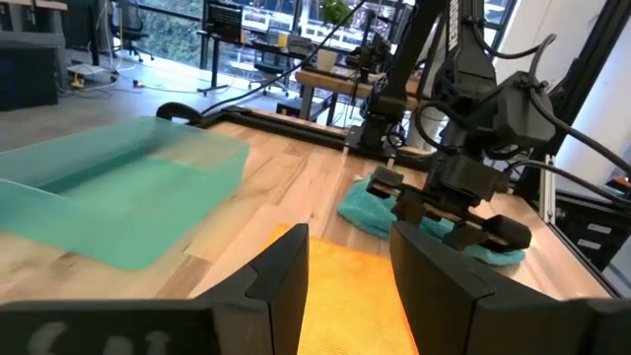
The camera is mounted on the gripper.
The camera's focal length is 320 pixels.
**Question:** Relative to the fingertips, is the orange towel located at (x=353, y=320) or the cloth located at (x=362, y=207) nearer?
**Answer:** The answer is the orange towel.

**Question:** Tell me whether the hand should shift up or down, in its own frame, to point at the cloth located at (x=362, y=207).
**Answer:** To aim directly at the cloth located at (x=362, y=207), the end effector must shift, in its own frame, down.

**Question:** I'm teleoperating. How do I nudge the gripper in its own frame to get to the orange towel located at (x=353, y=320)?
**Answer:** The gripper should go 2.3 cm to the right, 17.4 cm down and 14.4 cm forward.

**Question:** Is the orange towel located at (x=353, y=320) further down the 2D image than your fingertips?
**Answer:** Yes.

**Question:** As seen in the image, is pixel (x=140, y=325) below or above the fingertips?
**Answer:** Pixel (x=140, y=325) appears below the fingertips in the image.

